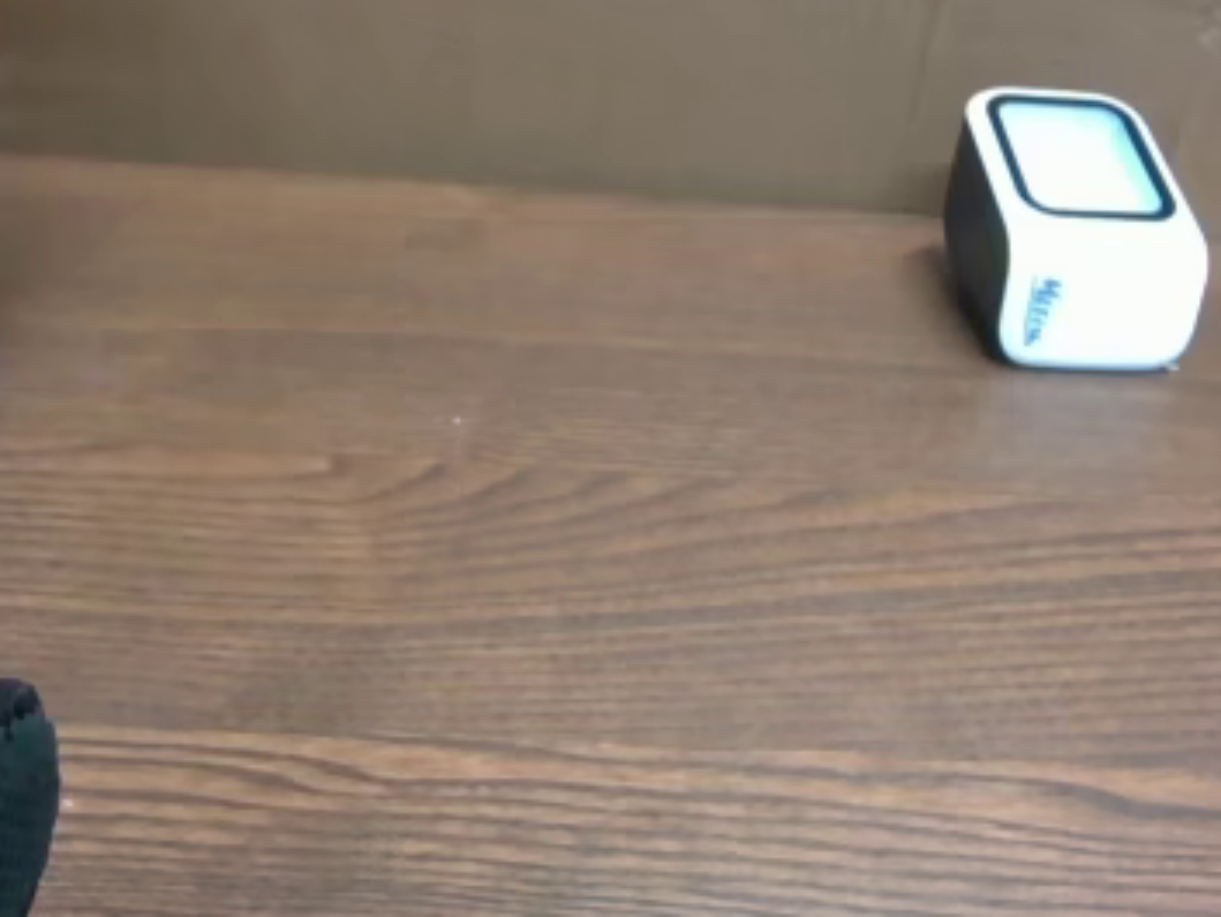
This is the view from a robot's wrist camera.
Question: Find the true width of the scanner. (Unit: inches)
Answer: 4.4 inches wide.

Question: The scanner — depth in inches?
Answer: I'd estimate 18.4 inches.

